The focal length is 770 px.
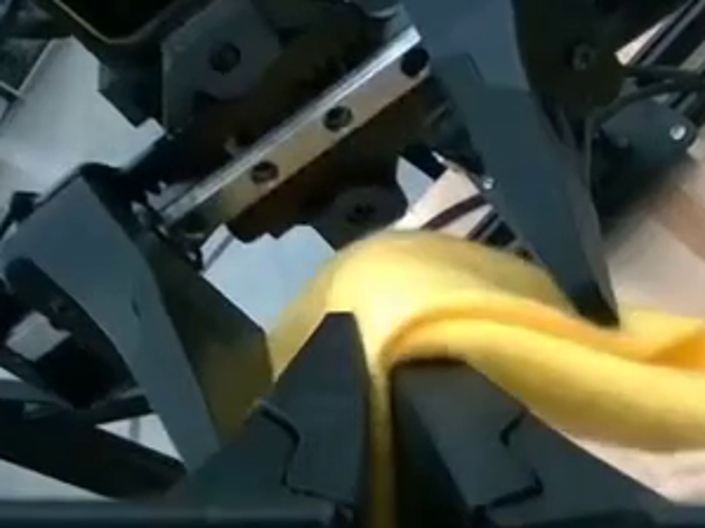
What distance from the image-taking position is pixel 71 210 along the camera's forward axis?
153mm

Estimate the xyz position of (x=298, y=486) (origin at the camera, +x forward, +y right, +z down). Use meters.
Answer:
(0.062, -0.004, 0.018)

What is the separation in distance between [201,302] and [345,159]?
5.3cm

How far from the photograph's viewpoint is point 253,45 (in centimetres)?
16.5

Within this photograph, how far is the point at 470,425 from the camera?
0.074 metres

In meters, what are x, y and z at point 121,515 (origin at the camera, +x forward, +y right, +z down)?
(0.035, -0.011, 0.011)

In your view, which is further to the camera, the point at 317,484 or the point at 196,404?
the point at 196,404

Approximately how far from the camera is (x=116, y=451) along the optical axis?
0.537m

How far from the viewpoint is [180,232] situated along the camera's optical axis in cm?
17.6

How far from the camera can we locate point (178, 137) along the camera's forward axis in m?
0.172

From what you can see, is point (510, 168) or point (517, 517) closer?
point (517, 517)

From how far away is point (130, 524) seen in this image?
0.034m

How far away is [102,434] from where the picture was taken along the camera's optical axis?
52.8 cm

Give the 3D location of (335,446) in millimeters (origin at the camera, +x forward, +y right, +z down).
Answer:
(69, -2, 16)

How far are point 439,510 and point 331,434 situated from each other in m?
0.012

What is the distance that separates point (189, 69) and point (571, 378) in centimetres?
10.5

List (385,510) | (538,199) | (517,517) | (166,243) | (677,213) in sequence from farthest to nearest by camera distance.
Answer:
(677,213) → (166,243) → (538,199) → (385,510) → (517,517)

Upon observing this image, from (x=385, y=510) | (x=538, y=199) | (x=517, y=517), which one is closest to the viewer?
(x=517, y=517)

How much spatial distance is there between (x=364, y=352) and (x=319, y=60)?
95mm

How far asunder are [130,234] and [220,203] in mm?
30

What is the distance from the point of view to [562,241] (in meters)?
0.120

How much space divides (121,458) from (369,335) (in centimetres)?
49.0
